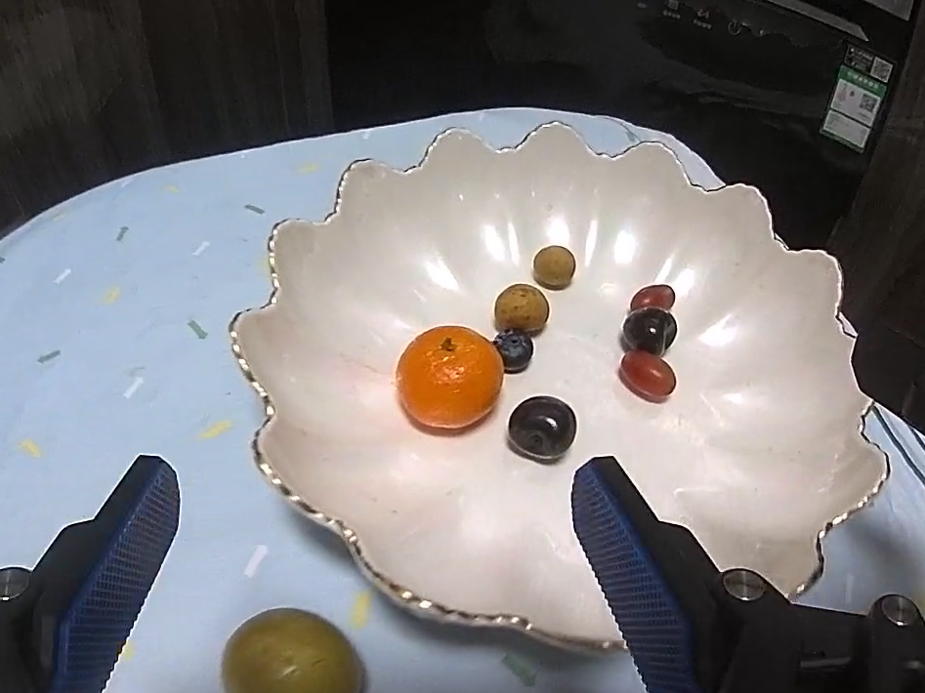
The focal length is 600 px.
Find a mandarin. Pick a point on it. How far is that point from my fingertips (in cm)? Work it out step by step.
Where the fingertips would meet: pixel (372, 460), depth ≈ 13.1 cm
Mandarin: pixel (449, 376), depth ≈ 25.0 cm
Ahead = object depth − fingertip depth = 25.0 − 13.1 = 11.9 cm
Right of the fingertips ≈ 3.2 cm
Down from the fingertips ≈ -0.5 cm
Distance = √(ahead² + right² + down²) = √(11.9² + 3.2² + (-0.5)²) = 12.3 cm
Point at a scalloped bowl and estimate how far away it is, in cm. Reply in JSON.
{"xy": [754, 520], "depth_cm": 20.2}
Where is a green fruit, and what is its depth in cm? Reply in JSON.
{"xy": [293, 673], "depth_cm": 16.2}
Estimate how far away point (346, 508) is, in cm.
20.8
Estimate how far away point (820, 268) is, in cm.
24.1
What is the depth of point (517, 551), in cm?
21.8
